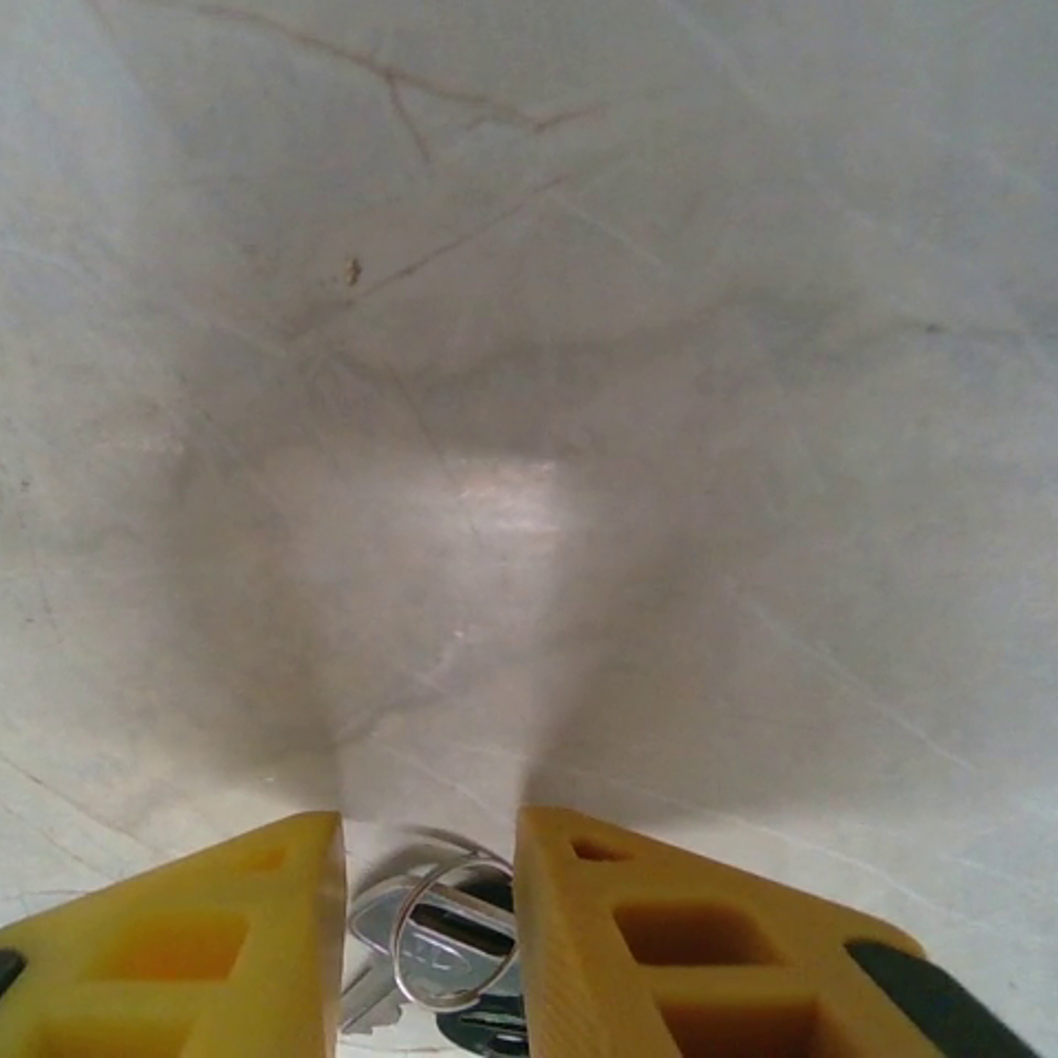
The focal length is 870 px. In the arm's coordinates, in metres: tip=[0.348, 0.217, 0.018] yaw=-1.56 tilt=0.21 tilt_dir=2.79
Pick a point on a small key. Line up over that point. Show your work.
Small key: pixel (371, 1003)
Spot straight below the gripper: (429, 821)
Gap right in the picture ≈ -0.007 m
Gap up in the picture ≈ -0.040 m
Picture right, in the arm's axes = (cos(yaw), sin(yaw)) = (cos(-1.56), sin(-1.56)) = (0.011, -1.000)
Picture up, in the arm's axes = (-sin(yaw), cos(yaw)) = (1.000, 0.011)
Move = gap right × picture right + gap up × picture up = -0.007 × (0.011, -1.000) + (-0.040) × (1.000, 0.011) = (-0.040, 0.007) m
Goal = tip + move = (0.348, 0.217) + (-0.040, 0.007) = (0.308, 0.224) m
Length of the move = √((-0.040)² + 0.007²) = 0.041 m
Lined up before the move (within 0.02 m)? 0.041 ≥ 0.02, so no
